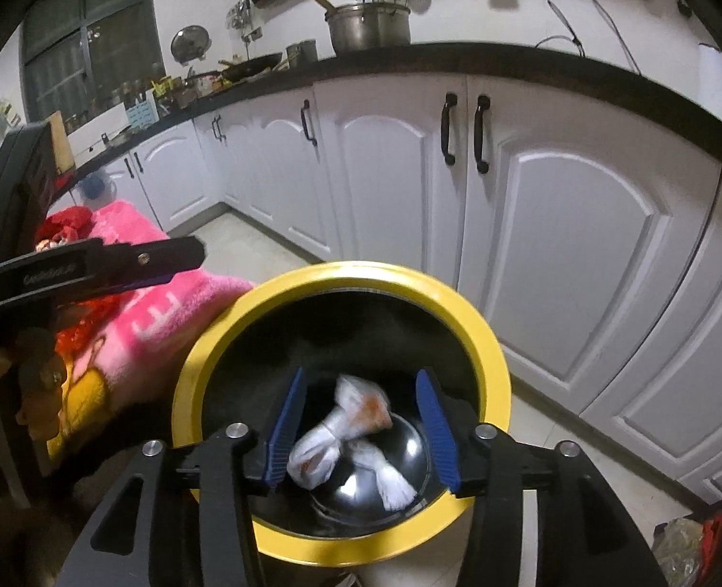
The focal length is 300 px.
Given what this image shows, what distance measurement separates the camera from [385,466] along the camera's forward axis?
34.7 centimetres

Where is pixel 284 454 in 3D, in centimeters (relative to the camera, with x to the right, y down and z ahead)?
(-2.3, 4.8, 7.7)

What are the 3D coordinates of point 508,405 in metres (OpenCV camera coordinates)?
(0.100, 0.075, 0.171)

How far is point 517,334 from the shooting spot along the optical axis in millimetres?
545

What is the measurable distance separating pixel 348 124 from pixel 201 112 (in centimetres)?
113.1

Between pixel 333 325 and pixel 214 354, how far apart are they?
0.142 meters

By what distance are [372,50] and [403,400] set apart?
0.574 m

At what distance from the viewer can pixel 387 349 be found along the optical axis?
0.348 meters

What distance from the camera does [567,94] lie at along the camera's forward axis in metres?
0.237

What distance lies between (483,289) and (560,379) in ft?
0.859

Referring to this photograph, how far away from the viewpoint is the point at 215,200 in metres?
1.642

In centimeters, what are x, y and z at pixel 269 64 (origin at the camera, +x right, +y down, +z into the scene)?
(-43.5, -109.9, 104.4)

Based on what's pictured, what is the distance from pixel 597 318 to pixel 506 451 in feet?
1.544

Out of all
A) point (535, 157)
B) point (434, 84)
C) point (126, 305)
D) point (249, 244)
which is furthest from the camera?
point (249, 244)

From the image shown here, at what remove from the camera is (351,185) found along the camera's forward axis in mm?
686

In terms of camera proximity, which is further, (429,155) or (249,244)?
(249,244)

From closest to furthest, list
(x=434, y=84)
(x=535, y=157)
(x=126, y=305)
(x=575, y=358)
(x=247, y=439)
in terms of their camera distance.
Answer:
(x=247, y=439) < (x=126, y=305) < (x=535, y=157) < (x=434, y=84) < (x=575, y=358)

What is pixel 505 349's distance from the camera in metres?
0.586

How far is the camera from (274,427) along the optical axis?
0.264ft

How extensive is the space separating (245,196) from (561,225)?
1348mm

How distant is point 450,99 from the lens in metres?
0.369

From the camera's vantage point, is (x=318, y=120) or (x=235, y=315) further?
(x=318, y=120)

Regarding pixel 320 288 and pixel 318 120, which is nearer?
pixel 320 288
